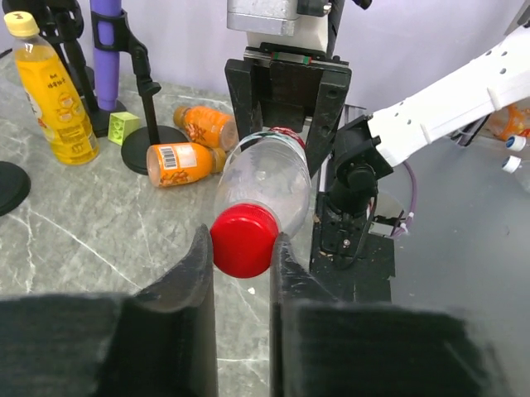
- If the robot collected items in top-down order as shown in the photo, which of the red cap at (242, 239) or the purple microphone would be collected earlier? Format: JSON
- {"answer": "the purple microphone"}
- Sweeping your eyes across this photo in one direction, from which side, right or left, should you start so that the red cap at (242, 239) is seen before the purple microphone? Format: JSON
- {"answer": "right"}
- Judging by the camera image, is 'the gripper is not to the right of the yellow bottle at (48, 90)' true or false? Format: JSON
- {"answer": "false"}
- Which side of the purple microphone, left or right, should a spoon go if it must sit between the purple microphone and the red cap at (242, 239) in the picture? Format: JSON
- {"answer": "right"}
- In 'the red cap at (242, 239) is ___ the camera than the purple microphone', which phrase, closer to or farther from, would make the sentence wrong? Format: JSON
- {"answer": "farther from"}
- If I poke the yellow bottle at (48, 90) on its left side, will it slide toward the centre of the photo? Format: JSON
- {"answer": "yes"}
